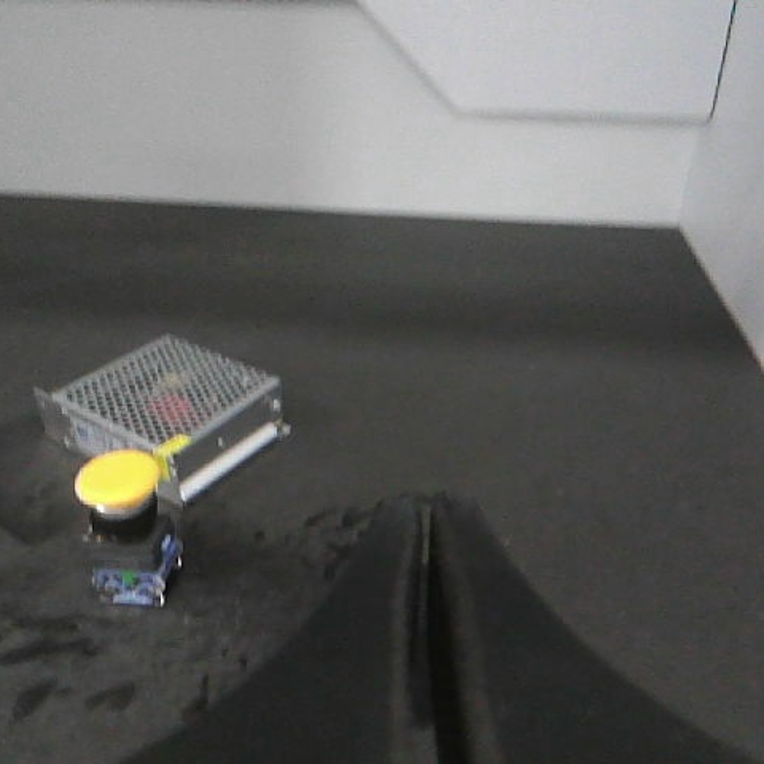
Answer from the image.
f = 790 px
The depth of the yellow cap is 15 in.
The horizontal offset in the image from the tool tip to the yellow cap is 6 in left.
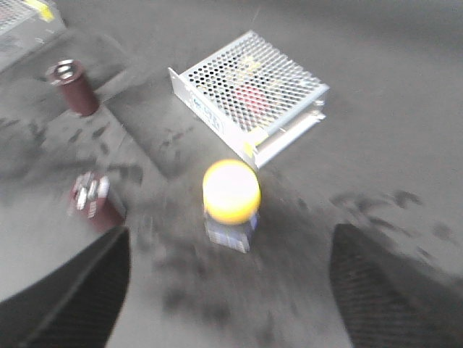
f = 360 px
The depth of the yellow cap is 10 in.
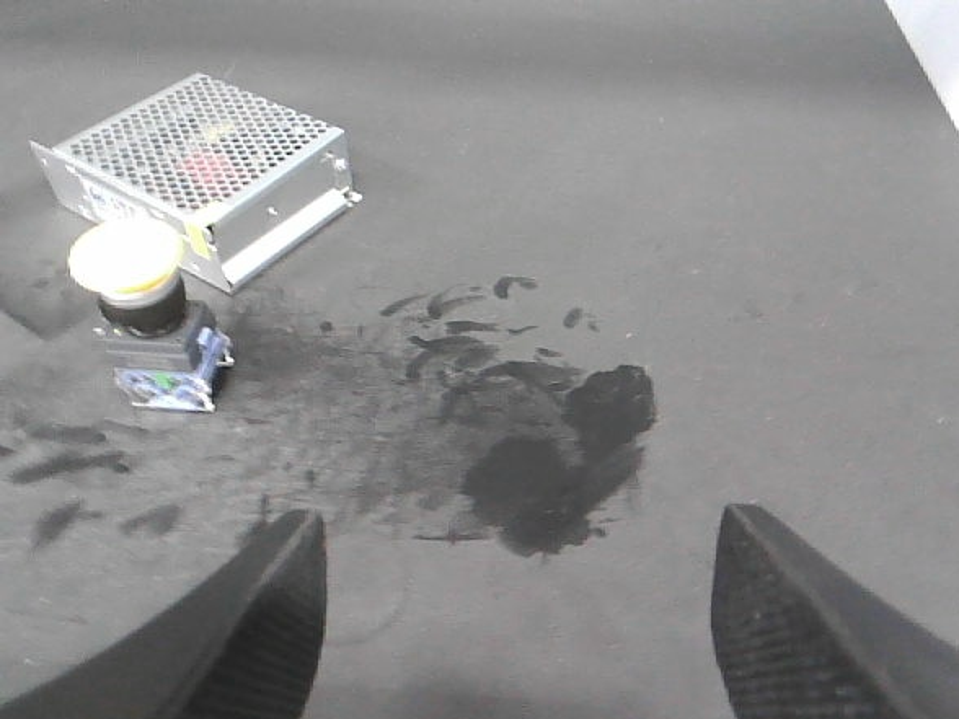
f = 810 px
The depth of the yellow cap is 12 in.
